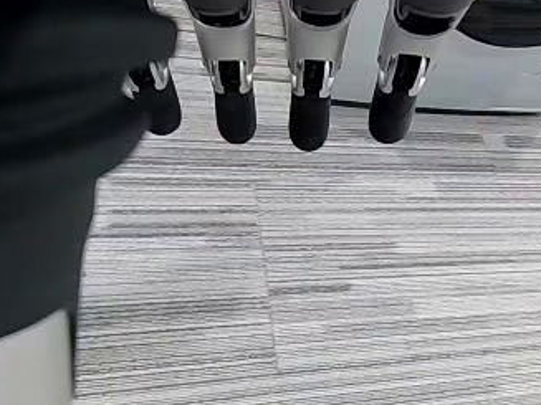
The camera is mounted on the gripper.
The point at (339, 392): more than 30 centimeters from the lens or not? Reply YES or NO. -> YES
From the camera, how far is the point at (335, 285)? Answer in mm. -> 756
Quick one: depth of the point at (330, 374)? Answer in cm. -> 68.4
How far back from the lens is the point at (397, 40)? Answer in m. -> 0.148
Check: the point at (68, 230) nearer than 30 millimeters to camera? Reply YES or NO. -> NO
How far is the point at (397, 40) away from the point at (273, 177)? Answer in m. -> 0.684
